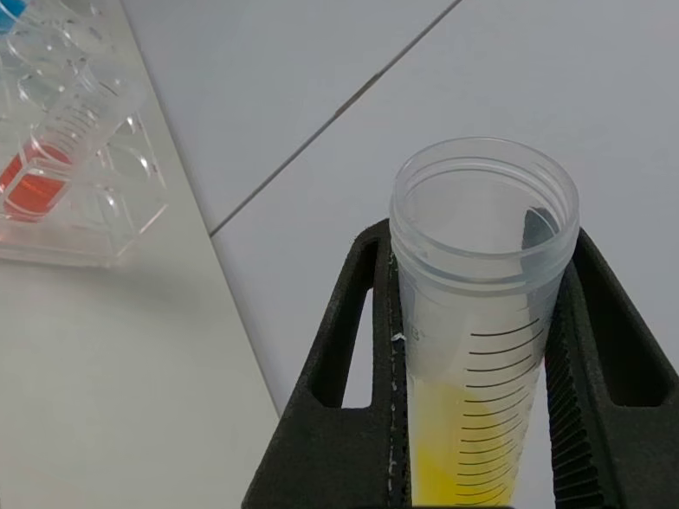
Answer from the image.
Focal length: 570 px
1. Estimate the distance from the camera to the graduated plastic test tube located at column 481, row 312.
9.8 cm.
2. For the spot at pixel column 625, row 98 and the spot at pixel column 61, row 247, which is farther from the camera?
The spot at pixel column 61, row 247.
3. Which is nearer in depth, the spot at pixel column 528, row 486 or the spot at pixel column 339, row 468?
The spot at pixel column 339, row 468.
